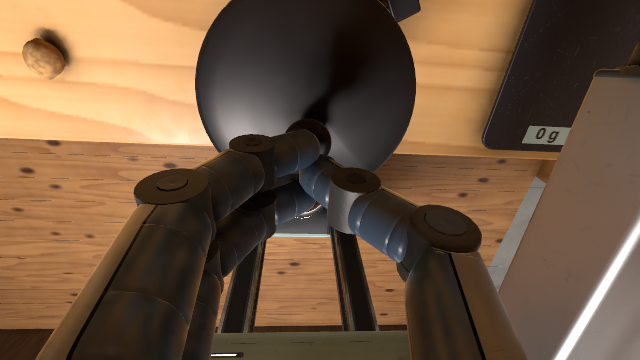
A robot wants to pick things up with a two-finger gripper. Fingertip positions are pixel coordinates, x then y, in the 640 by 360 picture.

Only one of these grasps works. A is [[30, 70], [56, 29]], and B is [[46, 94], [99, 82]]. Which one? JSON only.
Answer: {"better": "A", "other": "misses"}

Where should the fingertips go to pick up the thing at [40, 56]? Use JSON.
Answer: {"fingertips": [[33, 27], [68, 85]]}

